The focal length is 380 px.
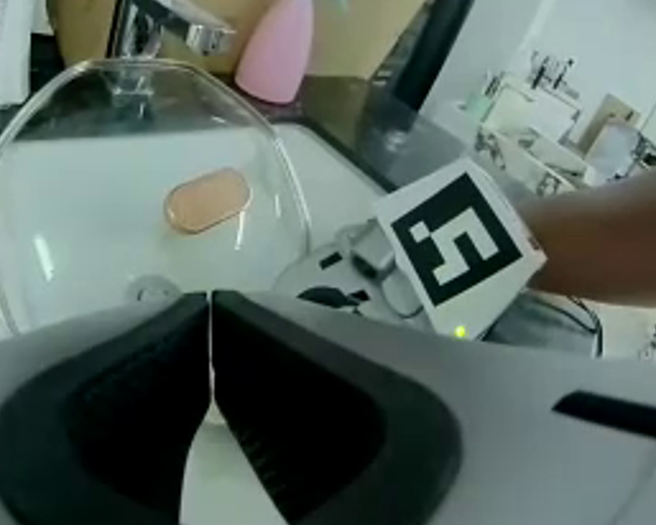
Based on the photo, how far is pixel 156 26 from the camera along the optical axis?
27.8 cm

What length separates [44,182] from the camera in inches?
9.84

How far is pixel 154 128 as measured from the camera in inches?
12.69

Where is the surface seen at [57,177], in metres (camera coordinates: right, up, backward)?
(-0.215, 0.056, -0.258)

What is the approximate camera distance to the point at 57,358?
0.069 meters

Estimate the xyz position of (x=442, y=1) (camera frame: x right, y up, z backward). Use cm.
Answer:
(55.1, 101.8, -140.1)

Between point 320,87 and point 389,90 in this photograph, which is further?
point 389,90

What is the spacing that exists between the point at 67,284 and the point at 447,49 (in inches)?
69.79

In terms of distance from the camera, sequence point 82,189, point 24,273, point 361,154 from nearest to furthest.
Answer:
point 24,273, point 82,189, point 361,154

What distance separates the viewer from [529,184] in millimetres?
1017

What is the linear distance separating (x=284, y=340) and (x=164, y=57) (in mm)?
350

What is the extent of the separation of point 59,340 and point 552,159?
4.827ft

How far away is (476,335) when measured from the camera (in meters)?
0.213

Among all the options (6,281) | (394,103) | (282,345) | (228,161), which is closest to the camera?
(282,345)

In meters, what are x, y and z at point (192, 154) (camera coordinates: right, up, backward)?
(-0.128, 0.100, -0.347)

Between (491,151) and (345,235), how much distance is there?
3.038 ft

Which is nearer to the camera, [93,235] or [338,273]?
[338,273]

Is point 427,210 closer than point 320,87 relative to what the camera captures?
Yes

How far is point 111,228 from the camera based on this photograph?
317 millimetres

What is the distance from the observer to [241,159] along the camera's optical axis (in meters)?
0.391

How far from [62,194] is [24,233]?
0.046 meters

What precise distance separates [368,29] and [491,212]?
1.692ft

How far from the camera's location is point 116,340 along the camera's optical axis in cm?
7.9
